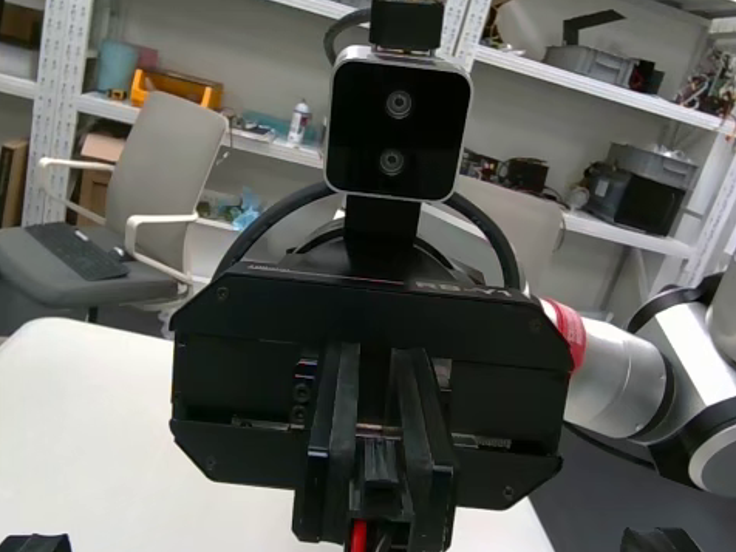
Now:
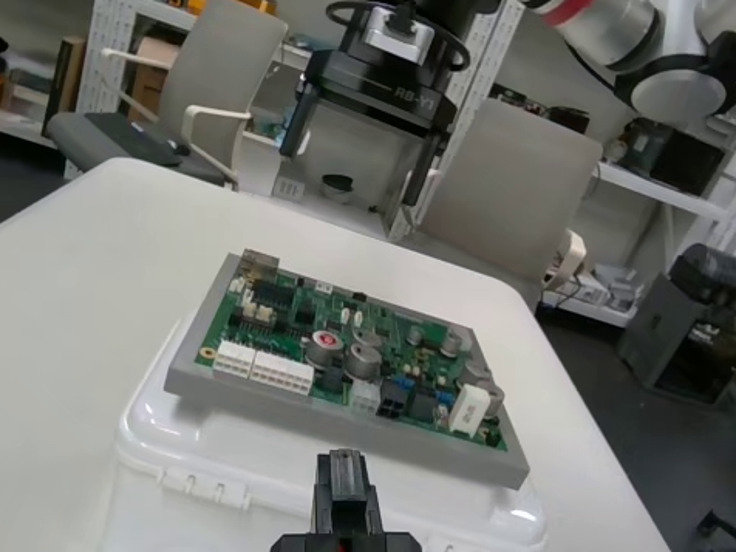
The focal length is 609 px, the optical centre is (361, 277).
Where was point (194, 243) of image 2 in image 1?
[112, 435]
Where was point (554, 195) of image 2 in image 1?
[519, 264]
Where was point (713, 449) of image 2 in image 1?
[714, 500]
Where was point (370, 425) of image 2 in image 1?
out of view
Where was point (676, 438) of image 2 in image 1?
[675, 494]
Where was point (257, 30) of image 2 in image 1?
[197, 129]
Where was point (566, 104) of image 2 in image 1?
[524, 156]
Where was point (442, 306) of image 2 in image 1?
hidden
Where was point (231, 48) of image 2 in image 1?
[173, 147]
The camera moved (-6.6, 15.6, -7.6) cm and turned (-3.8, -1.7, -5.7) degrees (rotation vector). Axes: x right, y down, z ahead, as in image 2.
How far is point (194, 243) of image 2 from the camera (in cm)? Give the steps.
Same point in image 1: (112, 435)
Lens distortion: small
Corrected for the turn = (112, 435) rotated by (3.8, 1.7, 5.7) degrees = (124, 367)
Disparity in y = 367 − 243 = 124 px
Pixels from centre = 367 − 277 = 90 px
Depth = (focal length × move down − pixels from centre × move ahead) / disparity = (609 × 15.6 − 90 × (-7.6)) / 124 = (9500.4 − (-684)) / 124 = 10184.4 / 124 = 82.1 cm
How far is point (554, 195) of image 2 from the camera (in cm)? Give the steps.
Same point in image 1: (519, 264)
Lens distortion: small
Corrected for the turn = (519, 264) rotated by (3.8, 1.7, 5.7) degrees = (541, 240)
Disparity in y = 240 − 195 = 45 px
Pixels from centre = 240 − 277 = -37 px
Depth = (focal length × move down − pixels from centre × move ahead) / disparity = (609 × 15.6 − (-37) × (-7.6)) / 45 = (9500.4 − 281.2) / 45 = 9219.2 / 45 = 204.9 cm
